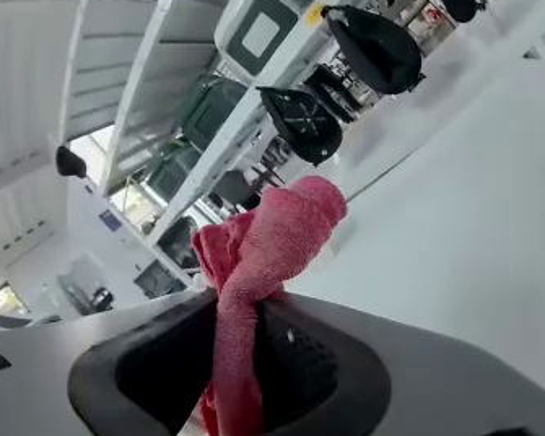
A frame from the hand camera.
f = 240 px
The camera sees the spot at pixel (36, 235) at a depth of three hundred thirteen centimetres.
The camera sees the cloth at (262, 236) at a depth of ten centimetres.
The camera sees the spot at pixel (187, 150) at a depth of one hundred seven centimetres.
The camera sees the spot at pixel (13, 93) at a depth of one hundred twenty-seven centimetres.
